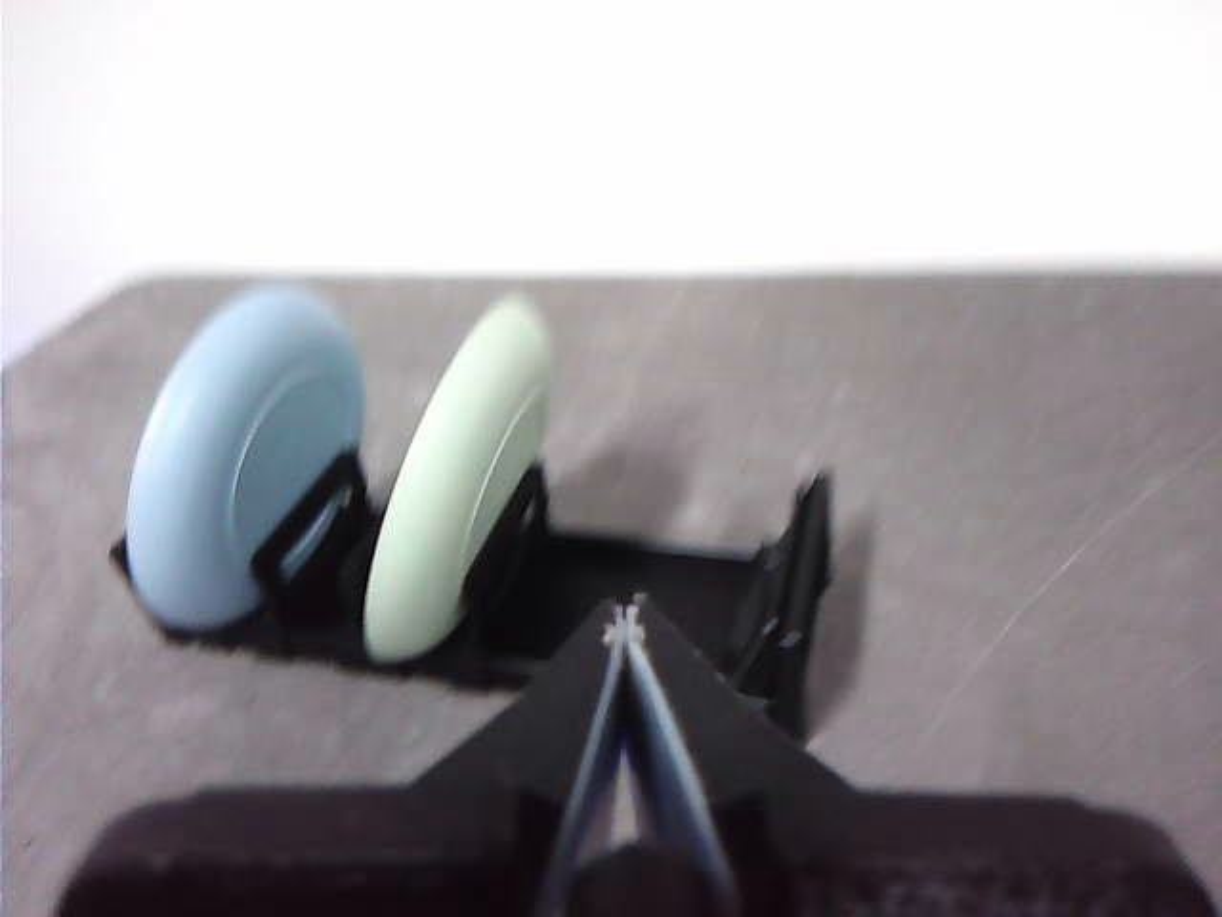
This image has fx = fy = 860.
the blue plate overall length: 0.187 m
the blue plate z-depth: 0.449 m
